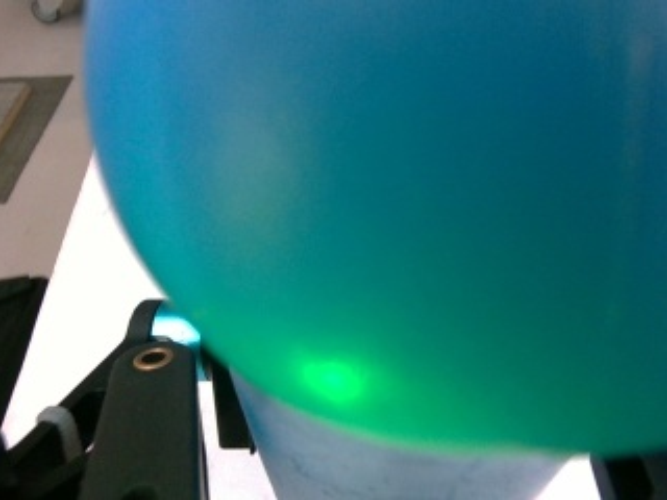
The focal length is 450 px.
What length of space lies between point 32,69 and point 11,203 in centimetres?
85.5

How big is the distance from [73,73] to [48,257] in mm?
1032

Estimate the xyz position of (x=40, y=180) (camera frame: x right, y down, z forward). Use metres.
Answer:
(-0.978, -0.233, 1.493)

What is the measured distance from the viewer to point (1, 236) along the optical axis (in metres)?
1.339

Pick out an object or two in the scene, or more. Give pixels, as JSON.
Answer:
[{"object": "bottle", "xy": [451, 209]}]

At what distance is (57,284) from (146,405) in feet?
0.802

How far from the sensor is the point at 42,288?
0.413 m

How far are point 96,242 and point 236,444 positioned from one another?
0.772 feet

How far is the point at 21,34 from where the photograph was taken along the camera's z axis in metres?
2.127

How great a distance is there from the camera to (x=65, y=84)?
1.853 metres

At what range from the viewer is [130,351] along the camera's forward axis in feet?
0.250

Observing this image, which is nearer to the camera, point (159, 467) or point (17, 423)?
point (159, 467)

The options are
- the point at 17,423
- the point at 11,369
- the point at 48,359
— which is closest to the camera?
the point at 17,423

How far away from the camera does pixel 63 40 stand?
2.089 m

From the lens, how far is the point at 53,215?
1389 mm

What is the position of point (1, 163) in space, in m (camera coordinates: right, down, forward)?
(-1.152, -0.300, 1.546)

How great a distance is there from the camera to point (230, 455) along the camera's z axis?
206 mm

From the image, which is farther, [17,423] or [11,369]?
[11,369]
